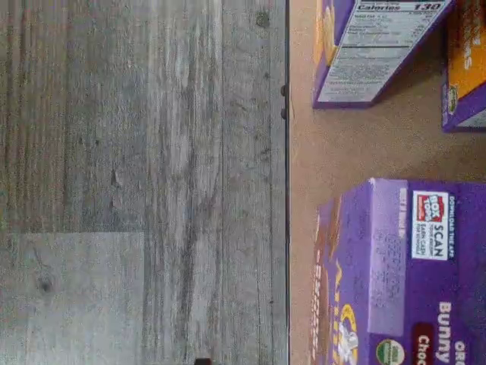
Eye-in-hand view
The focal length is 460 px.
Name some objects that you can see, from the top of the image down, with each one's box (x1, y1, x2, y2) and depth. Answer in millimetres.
1. purple snack box: [313, 0, 452, 109], 249 mm
2. purple snack box: [442, 0, 486, 132], 327 mm
3. purple snack box: [309, 179, 486, 365], 167 mm

